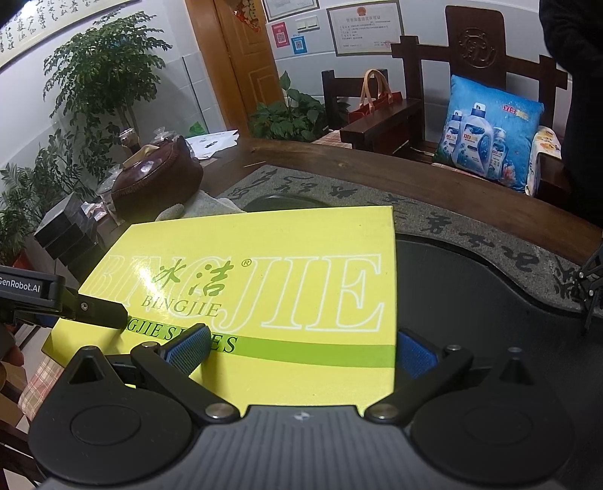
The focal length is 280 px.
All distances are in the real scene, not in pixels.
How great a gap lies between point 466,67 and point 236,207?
1.090m

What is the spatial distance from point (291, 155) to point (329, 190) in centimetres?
22.8

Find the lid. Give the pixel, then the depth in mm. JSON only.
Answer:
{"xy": [265, 241], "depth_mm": 187}

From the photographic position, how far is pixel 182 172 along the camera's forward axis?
545 mm

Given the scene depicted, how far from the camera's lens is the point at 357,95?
1.321 m

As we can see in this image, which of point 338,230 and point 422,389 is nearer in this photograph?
point 422,389

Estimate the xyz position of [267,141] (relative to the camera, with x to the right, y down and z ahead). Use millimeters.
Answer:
(-104, -371, 811)

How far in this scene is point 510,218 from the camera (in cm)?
36.2

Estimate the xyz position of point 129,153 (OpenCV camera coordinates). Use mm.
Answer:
(-533, -334, 707)

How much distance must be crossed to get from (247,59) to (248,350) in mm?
2967

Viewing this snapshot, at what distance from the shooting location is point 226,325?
14.6 centimetres

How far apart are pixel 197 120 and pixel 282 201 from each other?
7.561ft

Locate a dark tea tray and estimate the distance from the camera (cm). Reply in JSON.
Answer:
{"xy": [490, 293], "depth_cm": 29.3}

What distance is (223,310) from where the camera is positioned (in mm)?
153

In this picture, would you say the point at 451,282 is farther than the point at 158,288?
Yes

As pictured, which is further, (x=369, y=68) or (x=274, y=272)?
(x=369, y=68)

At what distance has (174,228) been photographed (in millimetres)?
229

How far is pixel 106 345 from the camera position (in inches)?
5.84

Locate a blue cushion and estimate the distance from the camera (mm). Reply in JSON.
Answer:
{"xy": [490, 132], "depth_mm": 772}

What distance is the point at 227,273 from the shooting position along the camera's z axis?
0.567ft
